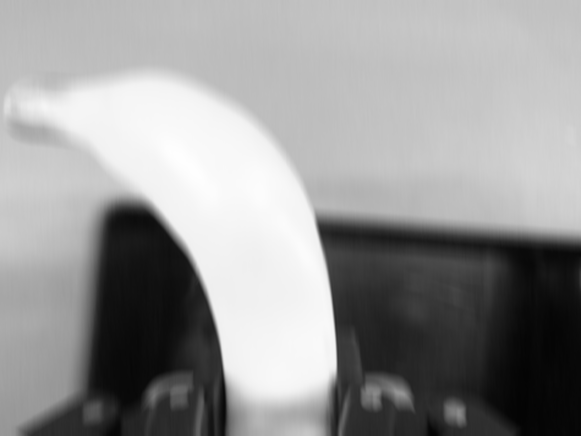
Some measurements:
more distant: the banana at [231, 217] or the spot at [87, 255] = The spot at [87, 255]
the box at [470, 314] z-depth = 36 cm
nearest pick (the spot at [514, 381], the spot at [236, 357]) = The spot at [236, 357]
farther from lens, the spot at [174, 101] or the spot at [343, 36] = The spot at [343, 36]
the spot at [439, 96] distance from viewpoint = 37 cm
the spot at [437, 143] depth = 37 cm
